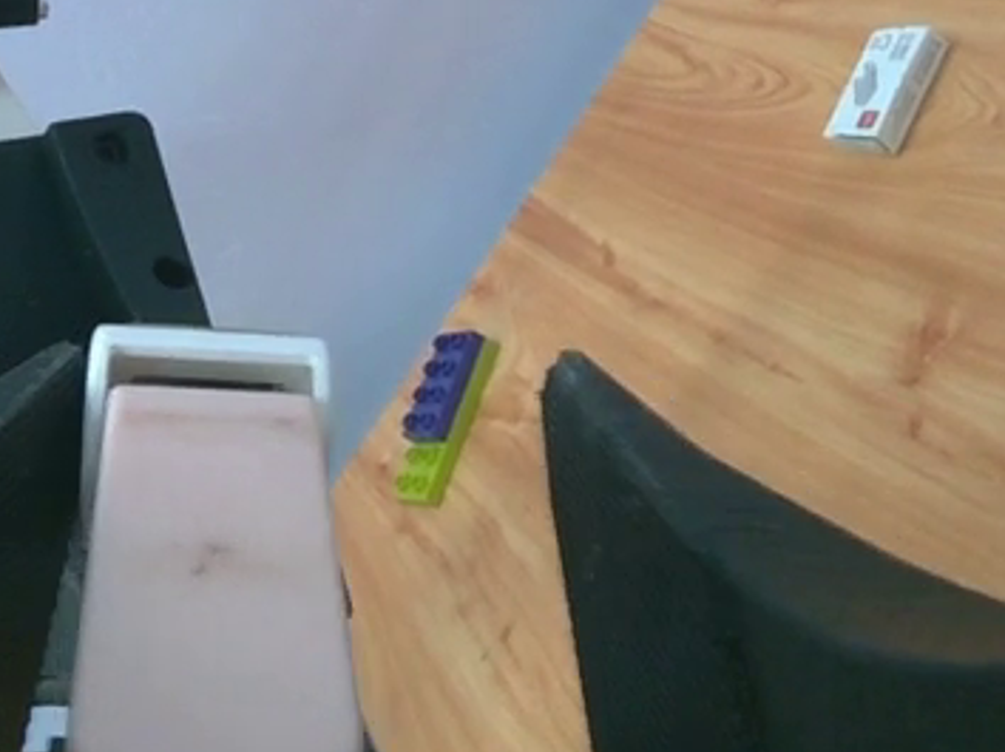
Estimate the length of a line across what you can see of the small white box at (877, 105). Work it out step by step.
True span ≈ 5.8 cm
Endpoints: (856, 148), (917, 27)
Apparent span = √((917 - 856)² + (148 - 27)²) = 136 px
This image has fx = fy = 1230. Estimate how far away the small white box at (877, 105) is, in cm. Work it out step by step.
Distance = focal length · true span / apparent span = 1230 · 5.8 / 136 = 52.5 cm
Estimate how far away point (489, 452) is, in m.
0.632
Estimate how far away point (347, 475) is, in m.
0.740
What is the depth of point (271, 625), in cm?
9.6
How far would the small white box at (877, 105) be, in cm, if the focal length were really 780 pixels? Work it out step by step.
Distance = focal length · true span / apparent span = 780 · 5.8 / 136 = 33.3 cm
